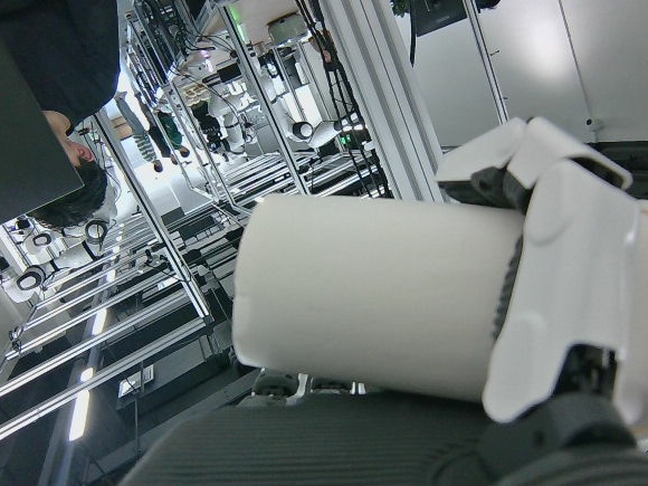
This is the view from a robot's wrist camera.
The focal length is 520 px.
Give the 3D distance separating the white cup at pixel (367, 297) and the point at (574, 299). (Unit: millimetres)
~45 mm

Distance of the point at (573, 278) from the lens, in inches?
~3.5 in

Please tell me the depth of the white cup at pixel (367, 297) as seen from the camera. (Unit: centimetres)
~11.8 cm

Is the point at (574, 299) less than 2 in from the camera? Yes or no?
No

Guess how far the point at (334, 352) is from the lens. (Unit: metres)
~0.123 m

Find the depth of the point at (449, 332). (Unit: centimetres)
~11.3 cm

